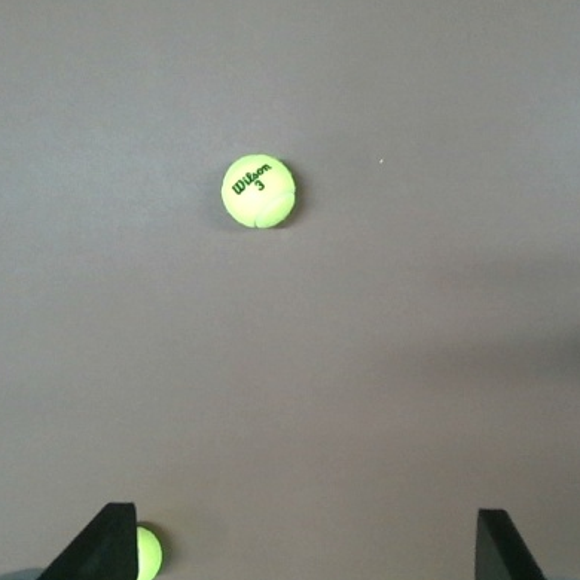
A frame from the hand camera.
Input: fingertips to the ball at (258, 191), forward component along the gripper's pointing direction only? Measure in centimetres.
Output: ~37.2 cm
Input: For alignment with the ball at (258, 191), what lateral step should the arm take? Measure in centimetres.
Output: 6.8 cm to the left
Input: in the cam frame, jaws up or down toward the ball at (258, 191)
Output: up
